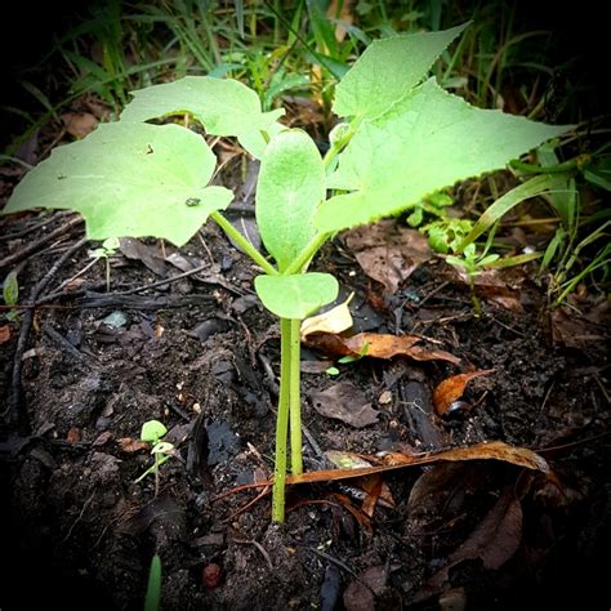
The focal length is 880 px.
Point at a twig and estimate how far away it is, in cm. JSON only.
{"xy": [22, 340], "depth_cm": 34.8}
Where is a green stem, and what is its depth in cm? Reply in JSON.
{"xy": [282, 419], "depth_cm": 29.0}
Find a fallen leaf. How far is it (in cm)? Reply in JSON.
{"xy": [377, 346], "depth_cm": 36.9}
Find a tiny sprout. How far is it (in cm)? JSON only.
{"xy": [157, 449], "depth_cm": 31.3}
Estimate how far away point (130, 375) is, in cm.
34.2
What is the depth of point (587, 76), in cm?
45.5
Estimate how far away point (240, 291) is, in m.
0.387
